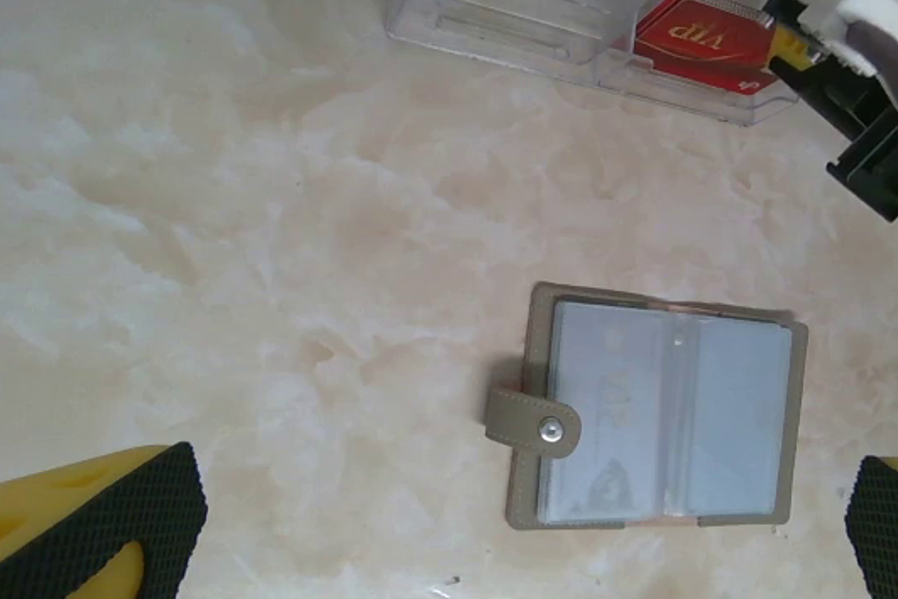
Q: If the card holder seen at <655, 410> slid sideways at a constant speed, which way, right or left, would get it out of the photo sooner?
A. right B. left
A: A
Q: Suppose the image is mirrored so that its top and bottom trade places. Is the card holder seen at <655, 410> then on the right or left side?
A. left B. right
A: B
